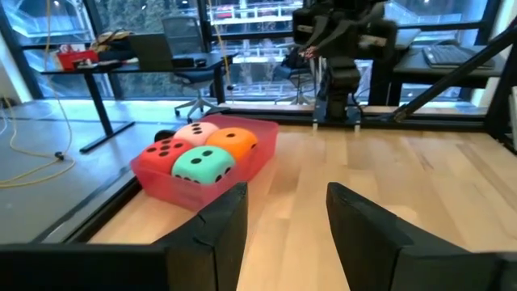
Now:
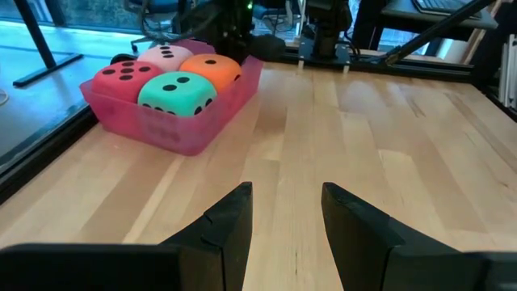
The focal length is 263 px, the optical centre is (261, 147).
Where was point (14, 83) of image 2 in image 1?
[81, 150]
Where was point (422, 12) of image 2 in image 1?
[432, 67]
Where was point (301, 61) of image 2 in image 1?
[315, 123]
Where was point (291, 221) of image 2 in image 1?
[295, 275]
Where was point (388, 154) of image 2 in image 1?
[393, 209]
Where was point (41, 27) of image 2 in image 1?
[104, 101]
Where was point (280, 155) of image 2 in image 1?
[290, 213]
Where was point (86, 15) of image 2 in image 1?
[140, 87]
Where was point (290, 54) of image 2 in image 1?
[305, 118]
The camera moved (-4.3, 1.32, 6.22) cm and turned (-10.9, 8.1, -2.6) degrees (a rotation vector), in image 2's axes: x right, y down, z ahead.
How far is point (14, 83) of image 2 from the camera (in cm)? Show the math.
Same point in image 1: (81, 150)
Lens distortion: small
Corrected for the turn = (81, 150) rotated by (10.9, -8.1, 2.6) degrees = (17, 86)
Parallax in x = 17 - 14 = 3 px, too small to triangulate
Estimated depth ≈ 209.2 cm
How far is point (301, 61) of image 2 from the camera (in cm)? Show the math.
Same point in image 1: (315, 123)
Lens distortion: small
Corrected for the turn = (315, 123) rotated by (10.9, -8.1, 2.6) degrees = (280, 74)
Parallax in x = 280 - 301 = -21 px
Pixels from centre = 280 - 261 = 19 px
Depth = (focal length × move right - pixels from centre × move ahead) / parallax = (263 × (-4.3) - 19 × 6.22) / (-21) = (-1130.9 - 118.18) / (-21) = -1249.08 / (-21) = 59.5 cm
